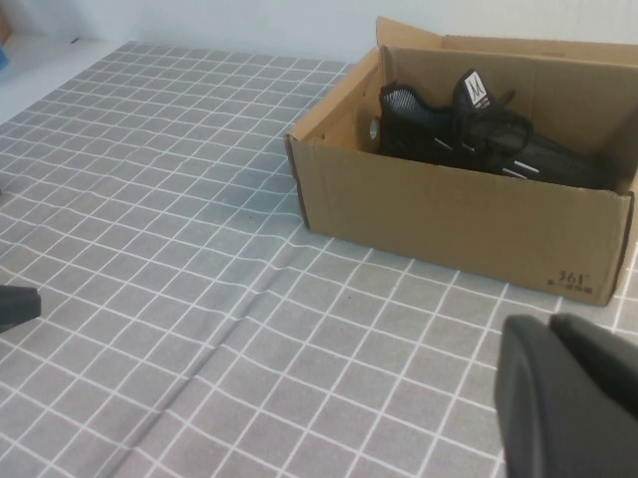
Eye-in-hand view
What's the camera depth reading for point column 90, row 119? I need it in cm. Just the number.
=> 99.7
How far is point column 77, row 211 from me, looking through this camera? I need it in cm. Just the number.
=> 79.8
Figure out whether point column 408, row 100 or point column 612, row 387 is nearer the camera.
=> point column 612, row 387
